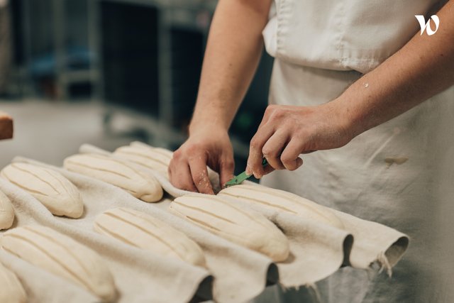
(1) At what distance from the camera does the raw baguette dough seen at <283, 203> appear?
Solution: Approximately 1.37 m.
